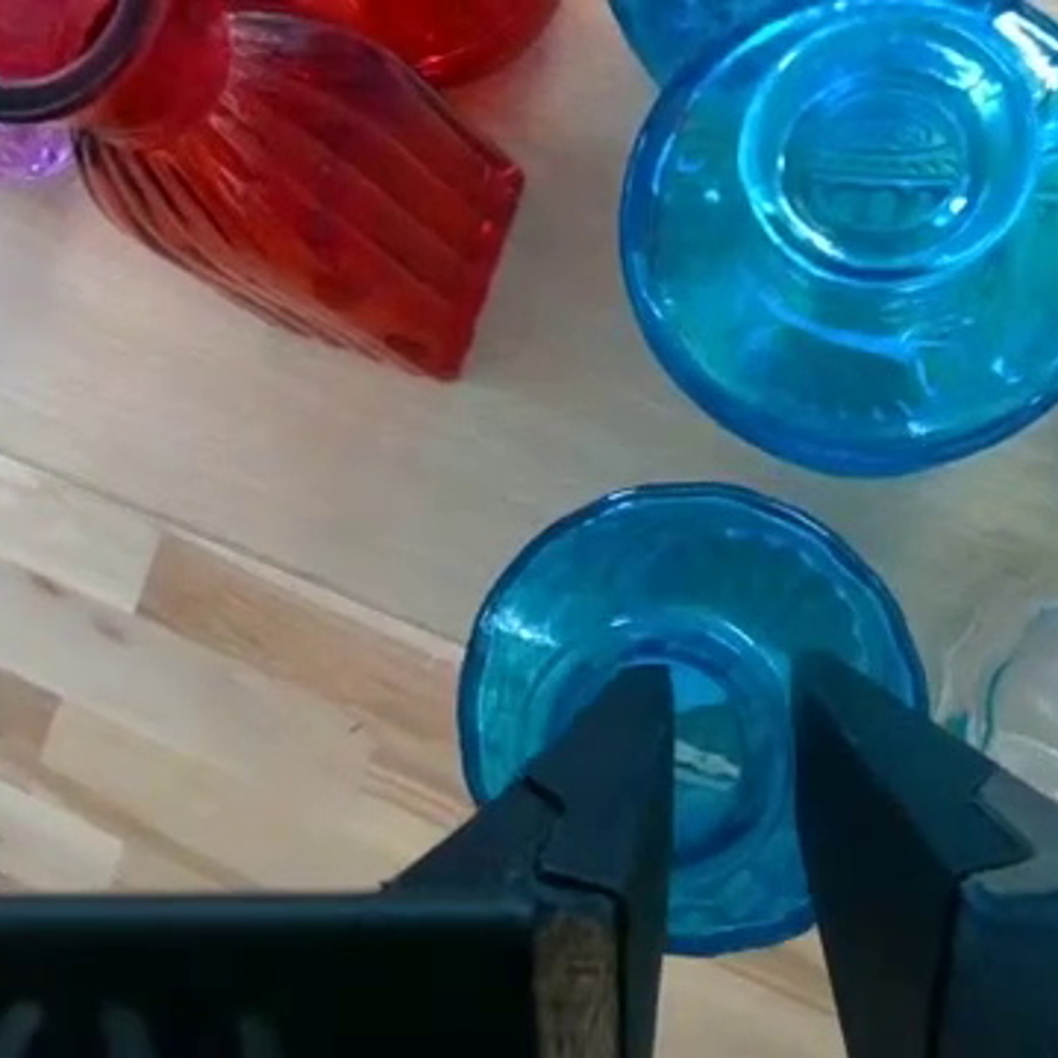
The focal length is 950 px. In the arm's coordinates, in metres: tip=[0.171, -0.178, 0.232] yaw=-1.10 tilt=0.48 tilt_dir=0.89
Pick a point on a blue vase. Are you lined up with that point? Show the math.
Blue vase: at (689, 577)
Spot straight below the gripper: (731, 690)
Gap right in the picture ≈ -0.003 m
Gap up in the picture ≈ 0.013 m
Picture right, in the arm's axes = (cos(yaw), sin(yaw)) = (cos(-1.10), sin(-1.10)) = (0.454, -0.891)
Picture up, in the arm's axes = (-sin(yaw), cos(yaw)) = (0.891, 0.454)
Move = gap right × picture right + gap up × picture up = -0.003 × (0.454, -0.891) + 0.013 × (0.891, 0.454) = (0.010, 0.009) m
New position = tip + move = (0.171, -0.178) + (0.010, 0.009) = (0.181, -0.169) m
Distance to move = √(0.010² + 0.009²) = 0.013 m
Lined up (within 0.02 m)? 0.013 < 0.02, so yes
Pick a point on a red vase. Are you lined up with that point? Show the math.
Red vase: at (283, 160)
Spot straight below the gripper: (731, 690)
Gap right in the picture ≈ -0.072 m
Gap up in the picture ≈ 0.078 m
Picture right, in the arm's axes = (cos(yaw), sin(yaw)) = (cos(-1.10), sin(-1.10)) = (0.454, -0.891)
Picture up, in the arm's axes = (-sin(yaw), cos(yaw)) = (0.891, 0.454)
Move = gap right × picture right + gap up × picture up = -0.072 × (0.454, -0.891) + 0.078 × (0.891, 0.454) = (0.037, 0.100) m
New position = tip + move = (0.171, -0.178) + (0.037, 0.100) = (0.208, -0.078) m
Distance to move = √(0.037² + 0.100²) = 0.107 m
Lined up (within 0.02 m)? 0.107 ≥ 0.02, so no
